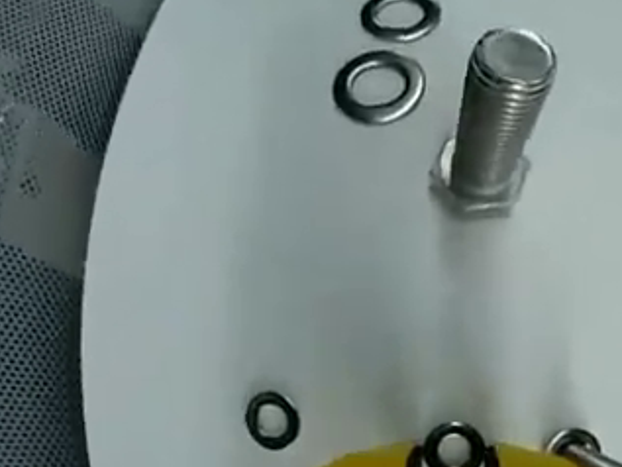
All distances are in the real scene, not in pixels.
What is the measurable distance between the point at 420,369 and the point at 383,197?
0.060m

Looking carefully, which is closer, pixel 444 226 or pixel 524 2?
pixel 444 226

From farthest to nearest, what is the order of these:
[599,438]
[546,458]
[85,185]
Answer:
[85,185]
[599,438]
[546,458]

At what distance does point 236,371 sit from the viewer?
139mm

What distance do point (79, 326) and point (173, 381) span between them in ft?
0.223

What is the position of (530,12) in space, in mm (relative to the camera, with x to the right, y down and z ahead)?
(95, -108, 156)

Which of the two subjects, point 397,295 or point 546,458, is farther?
point 397,295

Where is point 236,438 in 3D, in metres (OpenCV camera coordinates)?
(-0.030, 0.070, 0.133)

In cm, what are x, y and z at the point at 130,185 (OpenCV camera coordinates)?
(-8.4, -2.2, 17.8)

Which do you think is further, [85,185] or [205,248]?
[85,185]

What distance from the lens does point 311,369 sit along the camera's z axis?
0.133 metres

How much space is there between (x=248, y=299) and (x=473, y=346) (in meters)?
0.079

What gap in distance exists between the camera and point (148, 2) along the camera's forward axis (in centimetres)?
23.4

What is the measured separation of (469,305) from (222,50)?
0.163 metres

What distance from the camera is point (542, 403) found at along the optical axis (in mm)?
109

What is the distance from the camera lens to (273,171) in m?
0.159

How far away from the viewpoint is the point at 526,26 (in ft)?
0.505

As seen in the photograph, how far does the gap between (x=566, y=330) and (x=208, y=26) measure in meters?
0.218

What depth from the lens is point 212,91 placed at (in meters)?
0.182

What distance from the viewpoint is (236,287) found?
14.8 cm

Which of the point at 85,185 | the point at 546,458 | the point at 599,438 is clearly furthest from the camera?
the point at 85,185

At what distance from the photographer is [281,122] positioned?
0.165 m

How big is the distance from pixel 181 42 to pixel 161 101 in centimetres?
3.9
